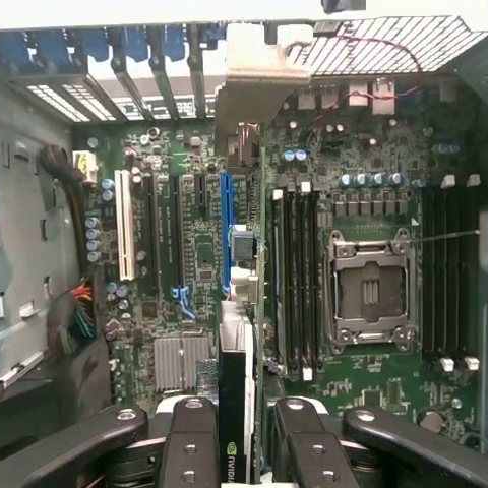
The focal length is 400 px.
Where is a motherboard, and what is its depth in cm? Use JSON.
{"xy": [372, 198], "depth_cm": 32.5}
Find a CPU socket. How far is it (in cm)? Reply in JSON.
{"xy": [369, 273], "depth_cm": 32.7}
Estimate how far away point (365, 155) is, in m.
0.323
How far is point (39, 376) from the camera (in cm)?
22.0
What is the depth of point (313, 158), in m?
0.323
